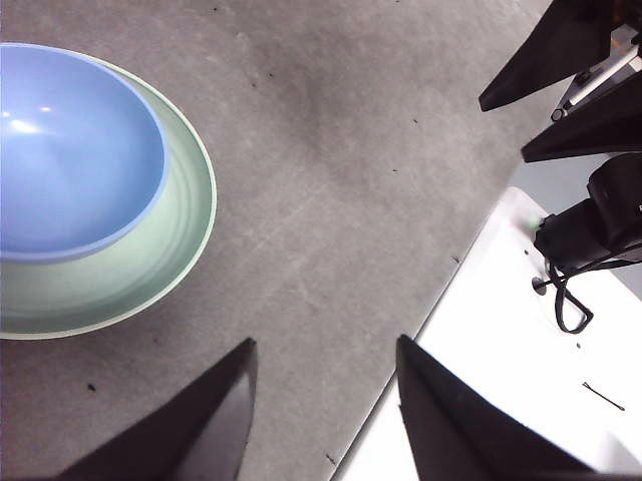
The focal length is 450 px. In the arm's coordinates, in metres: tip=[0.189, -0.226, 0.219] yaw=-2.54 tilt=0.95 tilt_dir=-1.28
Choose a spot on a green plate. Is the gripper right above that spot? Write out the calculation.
Green plate: pixel (85, 295)
Going straight down, the gripper lands at: (206, 439)
Gap right in the picture: about -0.081 m
Gap up in the picture: about 0.067 m
Picture right, in the arm's axes = (cos(yaw), sin(yaw)) = (cos(-2.54), sin(-2.54)) = (-0.824, -0.566)
Picture up, in the arm's axes = (-sin(yaw), cos(yaw)) = (0.566, -0.824)
Move = gap right * picture right + gap up * picture up = -0.081 * (-0.824, -0.566) + 0.067 * (0.566, -0.824) = (0.105, -0.009) m
New position = tip + move = (0.189, -0.226) + (0.105, -0.009) = (0.294, -0.235) m
Length of the move = sqrt(0.105^2 + (-0.009)^2) = 0.105 m
Lined up (within 0.02 m)? 0.105 >= 0.02, so no
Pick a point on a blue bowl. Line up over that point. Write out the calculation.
Blue bowl: pixel (83, 150)
Going straight down, the gripper lands at: (206, 439)
Gap right in the picture: about -0.102 m
Gap up in the picture: about 0.151 m
Picture right, in the arm's axes = (cos(yaw), sin(yaw)) = (cos(-2.54), sin(-2.54)) = (-0.824, -0.566)
Picture up, in the arm's axes = (-sin(yaw), cos(yaw)) = (0.566, -0.824)
Move = gap right * picture right + gap up * picture up = -0.102 * (-0.824, -0.566) + 0.151 * (0.566, -0.824) = (0.170, -0.067) m
New position = tip + move = (0.189, -0.226) + (0.170, -0.067) = (0.359, -0.293) m
Length of the move = sqrt(0.170^2 + (-0.067)^2) = 0.183 m
Already lined up (within 0.02 m)? 0.183 >= 0.02, so no
